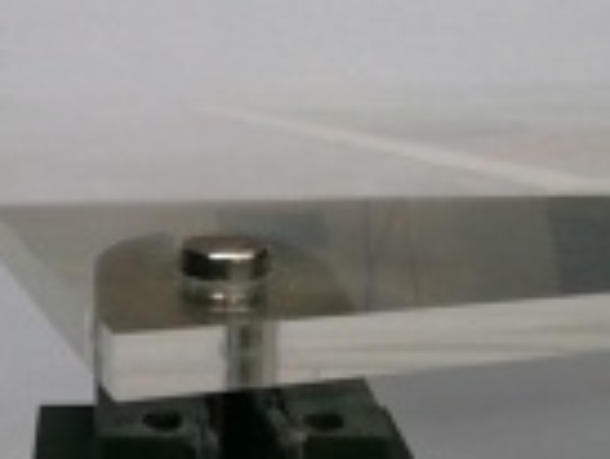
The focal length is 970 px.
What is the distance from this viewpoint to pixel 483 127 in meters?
0.367

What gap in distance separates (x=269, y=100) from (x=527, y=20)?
161 mm

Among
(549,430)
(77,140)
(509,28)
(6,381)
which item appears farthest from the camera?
(509,28)

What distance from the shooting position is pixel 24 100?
12.09 inches

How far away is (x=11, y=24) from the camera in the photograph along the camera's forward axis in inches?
13.65

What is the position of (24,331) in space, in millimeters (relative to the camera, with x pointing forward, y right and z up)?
(225, -68, -25)

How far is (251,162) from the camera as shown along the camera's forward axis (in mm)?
310

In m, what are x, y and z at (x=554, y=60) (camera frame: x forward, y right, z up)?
(0.428, 0.097, 0.068)

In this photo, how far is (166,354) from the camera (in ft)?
0.254

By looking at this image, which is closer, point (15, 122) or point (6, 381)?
point (6, 381)

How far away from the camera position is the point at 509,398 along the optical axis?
9.96 inches

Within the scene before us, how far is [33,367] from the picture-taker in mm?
217

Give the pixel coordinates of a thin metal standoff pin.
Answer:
(224,260)

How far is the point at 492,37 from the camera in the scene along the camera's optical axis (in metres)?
0.433

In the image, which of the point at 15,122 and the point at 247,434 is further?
the point at 15,122

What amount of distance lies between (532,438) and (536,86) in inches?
7.62

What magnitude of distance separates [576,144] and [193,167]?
5.75 inches
